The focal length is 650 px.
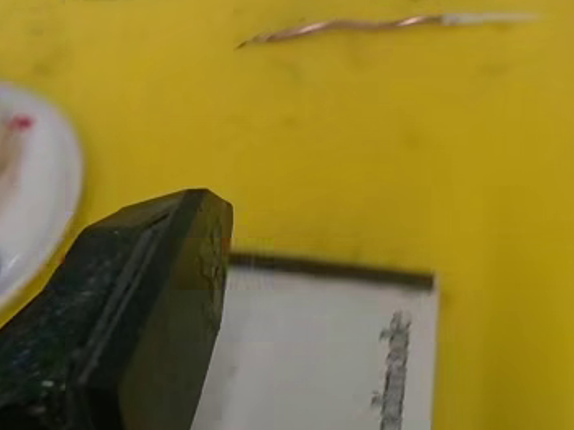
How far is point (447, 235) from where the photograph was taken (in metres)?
0.204

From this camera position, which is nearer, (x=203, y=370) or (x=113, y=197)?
(x=203, y=370)

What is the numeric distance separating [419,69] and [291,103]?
0.056 meters

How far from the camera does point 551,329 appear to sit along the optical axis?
0.586 feet

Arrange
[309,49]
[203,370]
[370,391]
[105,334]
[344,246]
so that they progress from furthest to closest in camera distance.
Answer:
[309,49]
[344,246]
[370,391]
[203,370]
[105,334]

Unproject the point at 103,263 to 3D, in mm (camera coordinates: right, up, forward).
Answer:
(-20, -5, 75)

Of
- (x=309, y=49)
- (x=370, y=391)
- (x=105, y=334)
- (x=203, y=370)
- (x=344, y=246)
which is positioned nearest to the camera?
(x=105, y=334)

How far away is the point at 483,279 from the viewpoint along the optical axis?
0.192m

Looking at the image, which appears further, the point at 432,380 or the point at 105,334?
the point at 432,380

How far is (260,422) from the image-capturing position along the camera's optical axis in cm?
16.5

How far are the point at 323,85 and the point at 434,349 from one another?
12.5 cm

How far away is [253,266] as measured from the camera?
19.6 cm

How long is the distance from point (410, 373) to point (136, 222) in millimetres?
108

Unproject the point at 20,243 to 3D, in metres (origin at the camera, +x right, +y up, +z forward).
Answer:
(-0.078, -0.008, 0.204)

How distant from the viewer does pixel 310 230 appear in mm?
210

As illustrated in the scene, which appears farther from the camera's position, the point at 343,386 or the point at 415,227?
the point at 415,227

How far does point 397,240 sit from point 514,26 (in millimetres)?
134

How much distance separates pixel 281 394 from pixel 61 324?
0.359 feet

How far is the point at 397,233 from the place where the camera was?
0.678ft

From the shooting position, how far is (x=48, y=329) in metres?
0.068

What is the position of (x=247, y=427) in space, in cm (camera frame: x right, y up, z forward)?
(-0.9, -5.2, 16.5)

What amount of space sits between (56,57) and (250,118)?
96mm

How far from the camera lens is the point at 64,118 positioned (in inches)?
9.32
